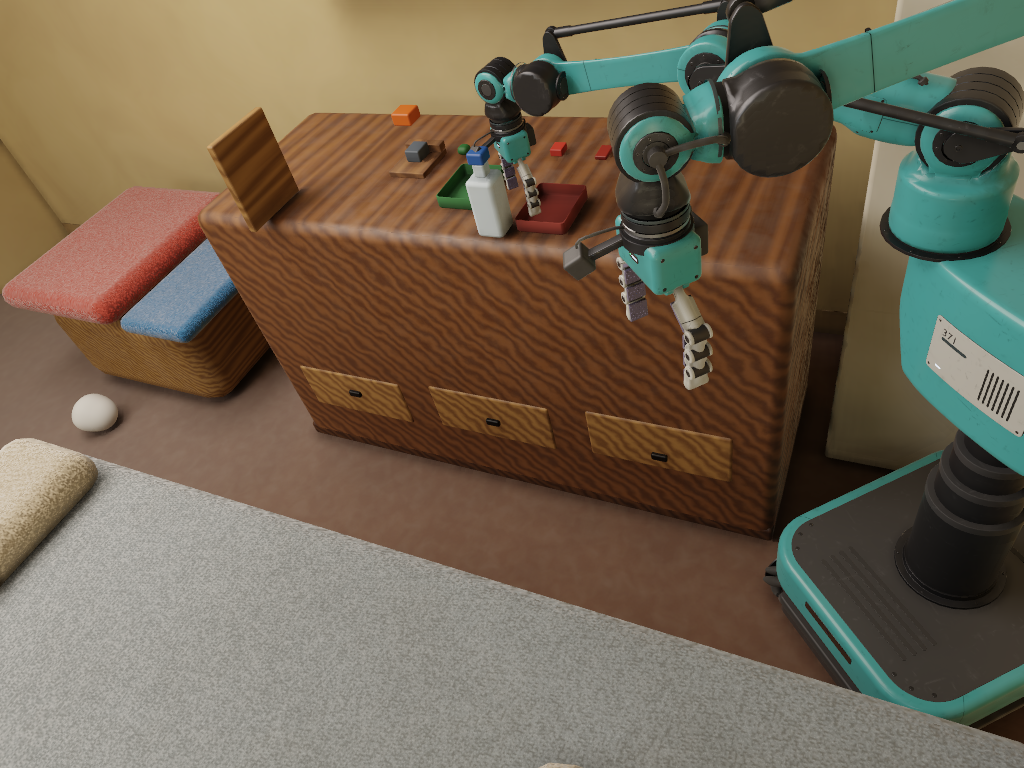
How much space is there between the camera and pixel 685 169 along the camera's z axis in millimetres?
1561

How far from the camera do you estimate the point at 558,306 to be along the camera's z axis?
1.56 meters

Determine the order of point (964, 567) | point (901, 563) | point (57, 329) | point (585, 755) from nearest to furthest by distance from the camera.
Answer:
point (585, 755) < point (964, 567) < point (901, 563) < point (57, 329)

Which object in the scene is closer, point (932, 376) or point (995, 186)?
point (995, 186)

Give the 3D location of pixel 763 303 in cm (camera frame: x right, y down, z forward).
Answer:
(45.4, -14.5, 133.6)

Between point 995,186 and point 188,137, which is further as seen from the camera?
point 188,137

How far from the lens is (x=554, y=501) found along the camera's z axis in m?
2.08

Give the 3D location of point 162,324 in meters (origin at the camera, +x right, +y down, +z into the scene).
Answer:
(-1.080, -0.184, 2.288)

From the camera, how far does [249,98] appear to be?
2601 millimetres

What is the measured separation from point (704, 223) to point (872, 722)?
2.060 ft

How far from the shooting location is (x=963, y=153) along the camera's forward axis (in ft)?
3.14

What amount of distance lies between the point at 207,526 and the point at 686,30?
1578 millimetres

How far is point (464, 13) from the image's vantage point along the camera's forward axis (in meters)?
2.04

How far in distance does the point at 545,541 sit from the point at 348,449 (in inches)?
29.68

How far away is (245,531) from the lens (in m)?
1.27

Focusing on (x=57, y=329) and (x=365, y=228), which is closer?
(x=365, y=228)

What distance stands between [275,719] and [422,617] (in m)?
0.24

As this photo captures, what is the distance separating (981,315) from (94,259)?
2.64 metres

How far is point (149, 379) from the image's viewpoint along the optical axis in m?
2.69

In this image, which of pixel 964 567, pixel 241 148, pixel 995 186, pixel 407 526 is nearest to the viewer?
pixel 995 186

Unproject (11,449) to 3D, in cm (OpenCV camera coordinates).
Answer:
(-96.9, 12.7, 143.3)

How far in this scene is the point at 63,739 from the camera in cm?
106.4

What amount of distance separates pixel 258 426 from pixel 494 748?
183.1cm
